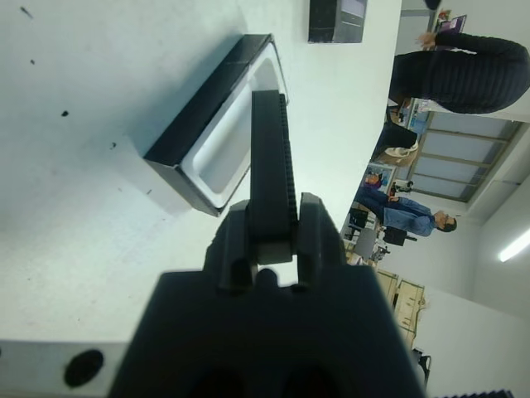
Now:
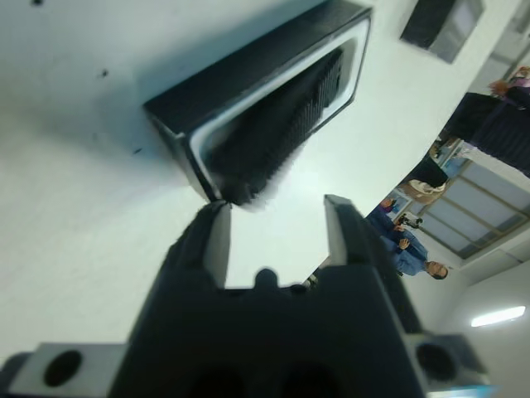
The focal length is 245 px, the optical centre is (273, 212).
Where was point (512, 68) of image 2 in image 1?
[432, 17]
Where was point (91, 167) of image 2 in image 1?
[122, 212]
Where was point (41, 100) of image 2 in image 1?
[81, 174]
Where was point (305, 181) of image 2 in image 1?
hidden
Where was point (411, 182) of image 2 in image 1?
[387, 151]
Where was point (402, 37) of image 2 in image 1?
[309, 39]
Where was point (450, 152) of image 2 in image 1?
[410, 111]
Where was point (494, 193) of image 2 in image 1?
[466, 132]
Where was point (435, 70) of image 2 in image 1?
[353, 51]
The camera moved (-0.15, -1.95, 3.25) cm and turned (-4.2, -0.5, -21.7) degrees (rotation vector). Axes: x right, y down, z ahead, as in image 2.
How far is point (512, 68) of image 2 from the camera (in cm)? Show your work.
Same point in image 1: (432, 17)
Lens distortion: too large to triangulate
Estimated depth ~ 193.2 cm
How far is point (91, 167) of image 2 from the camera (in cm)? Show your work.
Same point in image 1: (122, 212)
Lens distortion: small
Without the rotation = (122, 212) rotated by (4.2, 0.5, 21.7) degrees = (137, 139)
Disparity in x = 137 - 91 = 46 px
Pixels from centre = 137 - 273 = -136 px
Depth = (focal length * move right - pixels from centre * move ahead) / disparity = (245 * (-0.15) - (-136) * 3.25) / 46 = (-36.75 - (-442)) / 46 = 405.25 / 46 = 8.8 cm
